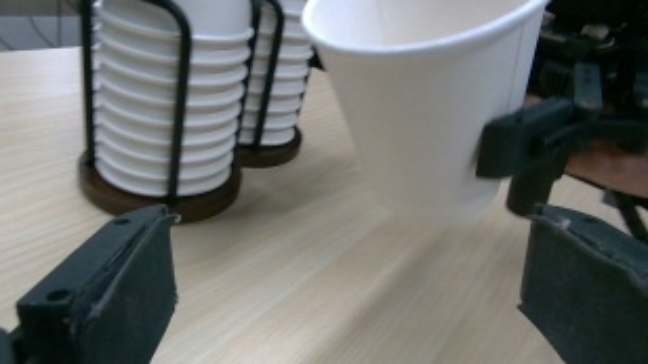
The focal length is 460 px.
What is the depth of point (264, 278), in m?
0.256
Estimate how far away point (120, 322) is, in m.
0.075
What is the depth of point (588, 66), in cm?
20.3
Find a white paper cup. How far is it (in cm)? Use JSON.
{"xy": [423, 19], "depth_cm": 19.6}
